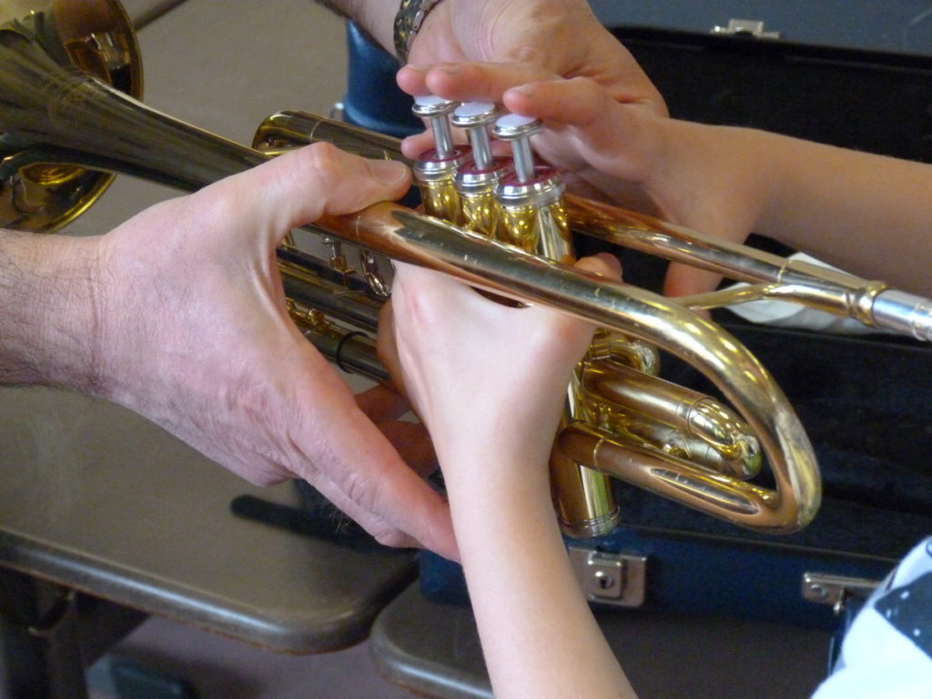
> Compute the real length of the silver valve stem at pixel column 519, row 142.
It's 2.4 cm long.
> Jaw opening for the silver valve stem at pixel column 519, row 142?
I'd estimate 1.5 cm.
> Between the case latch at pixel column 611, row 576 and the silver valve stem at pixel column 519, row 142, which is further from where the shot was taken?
The case latch is deeper.
